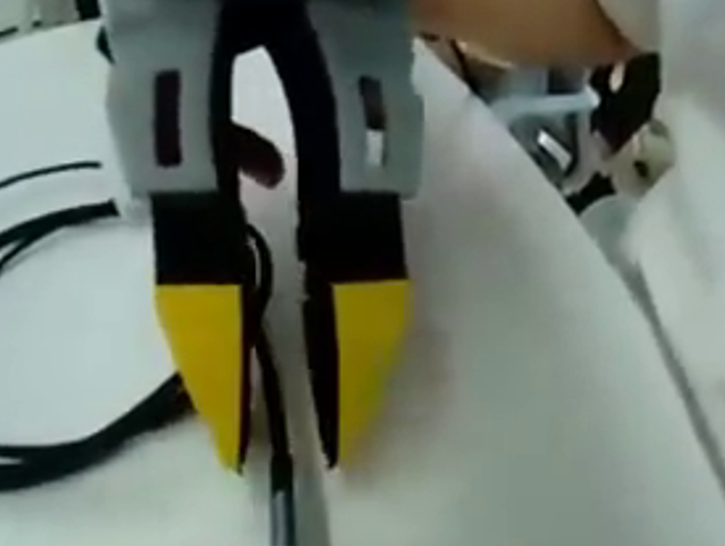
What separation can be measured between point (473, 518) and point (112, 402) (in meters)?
0.121

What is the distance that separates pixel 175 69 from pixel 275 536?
12.2 cm

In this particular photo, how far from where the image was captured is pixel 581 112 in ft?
3.132

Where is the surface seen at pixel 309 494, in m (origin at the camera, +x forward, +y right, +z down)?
(0.148, -0.013, 0.062)

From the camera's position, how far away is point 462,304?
21.2 centimetres

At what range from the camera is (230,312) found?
0.431ft

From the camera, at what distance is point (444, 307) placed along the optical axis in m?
0.210

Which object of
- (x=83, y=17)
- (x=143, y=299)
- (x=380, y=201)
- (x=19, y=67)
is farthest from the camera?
(x=83, y=17)

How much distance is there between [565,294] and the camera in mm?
222

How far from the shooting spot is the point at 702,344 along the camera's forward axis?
191mm

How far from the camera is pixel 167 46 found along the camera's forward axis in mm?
132

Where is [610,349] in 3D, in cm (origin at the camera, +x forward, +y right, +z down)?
(20.0, 9.8, 2.5)

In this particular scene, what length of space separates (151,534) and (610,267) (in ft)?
0.711

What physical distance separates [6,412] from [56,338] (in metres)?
0.037

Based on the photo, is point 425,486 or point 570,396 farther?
point 570,396

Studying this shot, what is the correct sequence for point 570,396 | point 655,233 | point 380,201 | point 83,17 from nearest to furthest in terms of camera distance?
point 380,201 → point 570,396 → point 655,233 → point 83,17

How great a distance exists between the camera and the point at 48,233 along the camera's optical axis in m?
0.232

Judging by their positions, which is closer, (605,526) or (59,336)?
(605,526)

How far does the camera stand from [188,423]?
16.2 cm

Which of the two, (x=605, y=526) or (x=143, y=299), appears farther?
(x=143, y=299)

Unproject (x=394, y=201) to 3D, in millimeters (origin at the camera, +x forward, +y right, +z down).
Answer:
(150, 9, -19)

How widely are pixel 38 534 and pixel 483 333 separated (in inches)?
6.47

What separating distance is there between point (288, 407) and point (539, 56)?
249mm
